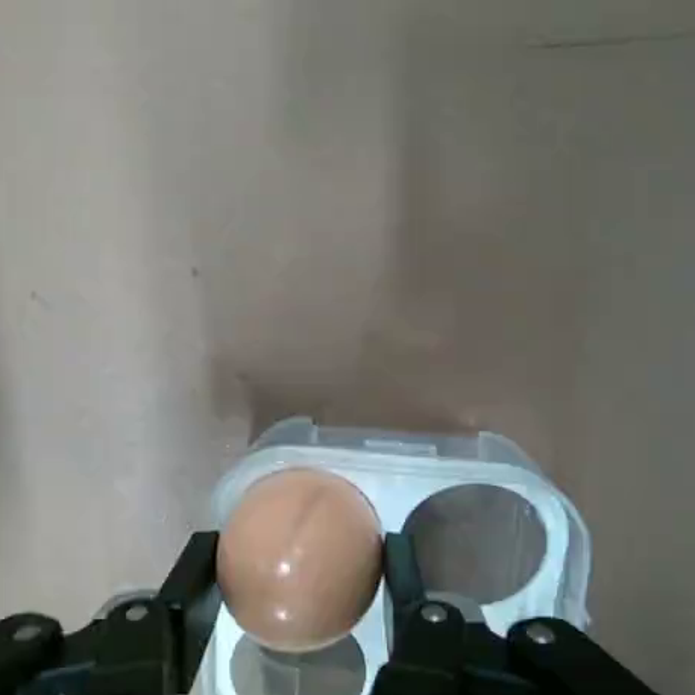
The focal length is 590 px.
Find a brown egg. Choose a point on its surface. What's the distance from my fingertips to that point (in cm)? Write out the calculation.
Where the fingertips would meet: at (303, 563), depth ≈ 15.6 cm
Brown egg: at (298, 557), depth ≈ 12.9 cm
Forward = object depth - fingertip depth = 12.9 - 15.6 = -2.7 cm
Right of the fingertips ≈ 0.0 cm
Down from the fingertips ≈ -1.0 cm
Straight-line distance = √(forward² + right² + down²) = √((-2.7)² + 0.0² + (-1.0)²) = 2.9 cm
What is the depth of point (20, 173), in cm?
17.6
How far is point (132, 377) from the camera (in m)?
0.19
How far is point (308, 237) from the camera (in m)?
0.18
